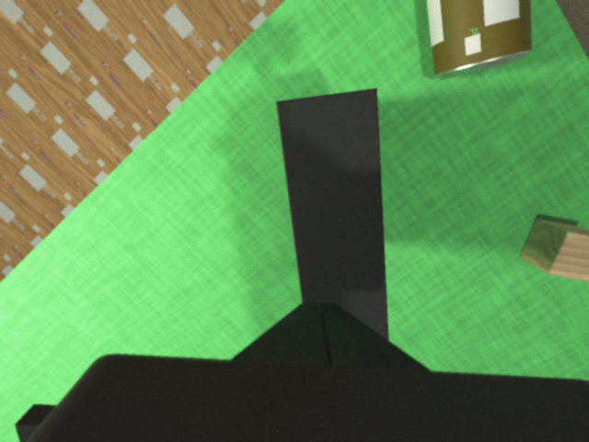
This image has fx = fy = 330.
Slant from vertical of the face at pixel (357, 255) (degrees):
90
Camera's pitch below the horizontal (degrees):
73
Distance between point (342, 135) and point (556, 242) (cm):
31
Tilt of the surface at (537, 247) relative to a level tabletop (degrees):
90
